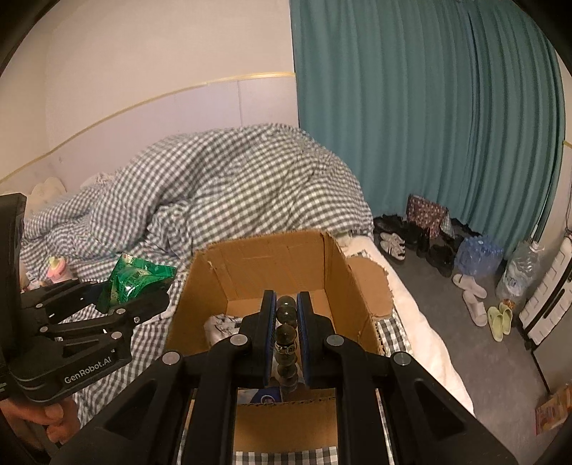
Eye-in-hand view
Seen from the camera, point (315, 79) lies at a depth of 107 centimeters.
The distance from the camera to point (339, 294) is 34 centimeters.
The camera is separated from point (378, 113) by 123 centimeters.
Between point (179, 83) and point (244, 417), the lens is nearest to point (244, 417).
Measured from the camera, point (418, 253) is 141 centimeters away.
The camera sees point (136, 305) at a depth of 12 centimeters.
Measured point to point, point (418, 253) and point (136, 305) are 168 centimeters apart.
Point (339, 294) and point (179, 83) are 139 centimeters apart.
